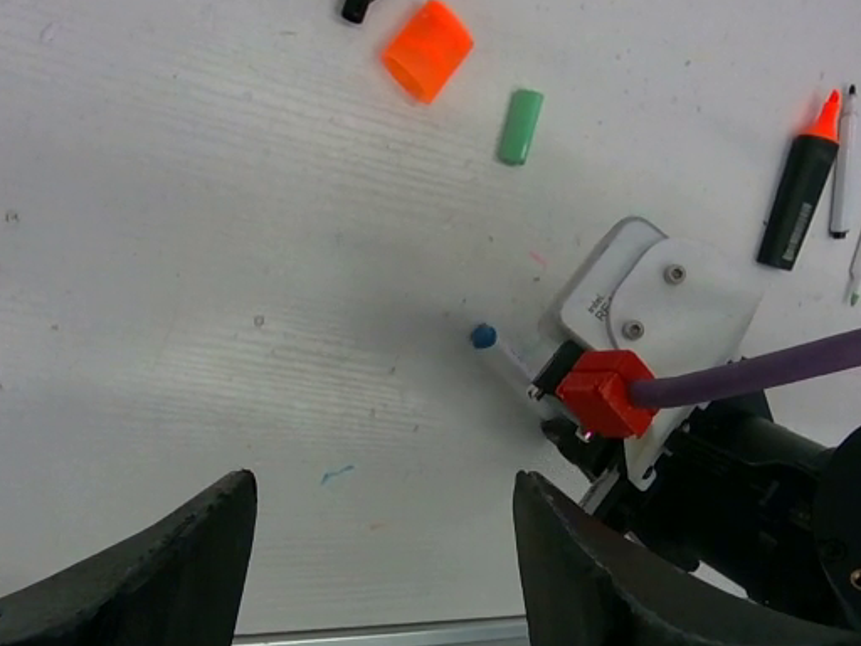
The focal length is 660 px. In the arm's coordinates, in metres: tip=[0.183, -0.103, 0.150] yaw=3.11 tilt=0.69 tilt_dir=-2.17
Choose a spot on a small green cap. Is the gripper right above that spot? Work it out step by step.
Small green cap: at (525, 106)
Where the gripper would land: (266, 349)
Error right in the image ≈ 0.117 m
Error up in the image ≈ 0.101 m
Image right, in the arm's axes = (cos(yaw), sin(yaw)) = (cos(3.11), sin(3.11)) = (-1.000, 0.032)
Image up, in the arm's axes = (-sin(yaw), cos(yaw)) = (-0.032, -1.000)
Move = error right × image right + error up × image up = 0.117 × (-1.000, 0.032) + 0.101 × (-0.032, -1.000) = (-0.120, -0.097) m
Target = tip + move = (0.183, -0.103) + (-0.120, -0.097) = (0.063, -0.200) m
Length of the move = √((-0.120)² + (-0.097)²) = 0.154 m
Lined up (within 0.02 m)? 0.154 ≥ 0.02, so no
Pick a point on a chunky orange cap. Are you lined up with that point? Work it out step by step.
Chunky orange cap: at (431, 44)
Where the gripper would land: (266, 349)
Error right in the image ≈ 0.068 m
Error up in the image ≈ 0.120 m
Image right, in the arm's axes = (cos(yaw), sin(yaw)) = (cos(3.11), sin(3.11)) = (-1.000, 0.032)
Image up, in the arm's axes = (-sin(yaw), cos(yaw)) = (-0.032, -1.000)
Move = error right × image right + error up × image up = 0.068 × (-1.000, 0.032) + 0.120 × (-0.032, -1.000) = (-0.072, -0.118) m
Target = tip + move = (0.183, -0.103) + (-0.072, -0.118) = (0.111, -0.221) m
Length of the move = √((-0.072)² + (-0.118)²) = 0.138 m
Lined up (within 0.02 m)? 0.138 ≥ 0.02, so no
